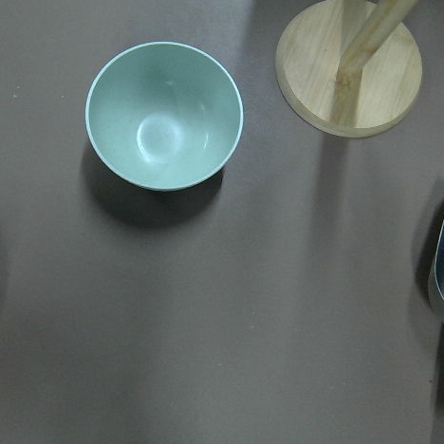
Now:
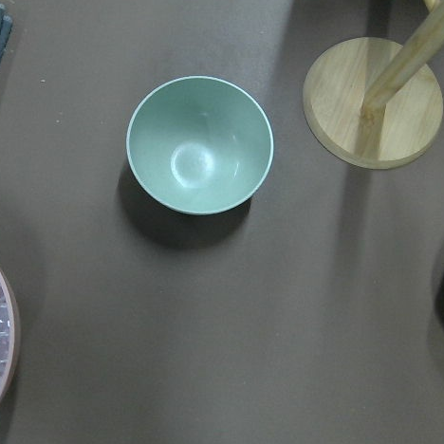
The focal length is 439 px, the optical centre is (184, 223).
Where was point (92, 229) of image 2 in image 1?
[55, 210]
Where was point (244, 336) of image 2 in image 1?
[218, 316]
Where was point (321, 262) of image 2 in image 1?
[297, 236]
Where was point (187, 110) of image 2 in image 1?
[152, 80]
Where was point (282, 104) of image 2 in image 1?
[253, 72]
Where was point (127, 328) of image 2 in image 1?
[96, 313]
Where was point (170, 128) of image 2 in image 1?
[134, 100]
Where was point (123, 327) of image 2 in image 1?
[92, 312]
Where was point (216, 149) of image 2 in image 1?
[185, 120]
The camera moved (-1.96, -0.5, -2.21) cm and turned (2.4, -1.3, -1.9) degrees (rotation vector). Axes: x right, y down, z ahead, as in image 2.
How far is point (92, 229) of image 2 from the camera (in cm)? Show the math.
In image 1: (55, 210)
Lens distortion: small
Without the rotation = (55, 210) rotated by (-2.4, 1.3, 1.9) degrees = (66, 224)
Disparity in x = 66 - 92 = -26 px
Pixels from centre = 66 - 184 = -118 px
Depth = (focal length * move right - pixels from centre * move ahead) / disparity = (439 * (-1.96) - (-118) * (-2.21)) / (-26) = (-860.44 - 260.78) / (-26) = -1121.22 / (-26) = 43.1 cm
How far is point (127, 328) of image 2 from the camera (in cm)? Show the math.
In image 1: (96, 313)
Lens distortion: small
Without the rotation = (96, 313) rotated by (-2.4, 1.3, 1.9) degrees = (102, 329)
Disparity in x = 102 - 127 = -25 px
Pixels from centre = 102 - 184 = -82 px
Depth = (focal length * move right - pixels from centre * move ahead) / disparity = (439 * (-1.96) - (-82) * (-2.21)) / (-25) = (-860.44 - 181.22) / (-25) = -1041.66 / (-25) = 41.7 cm
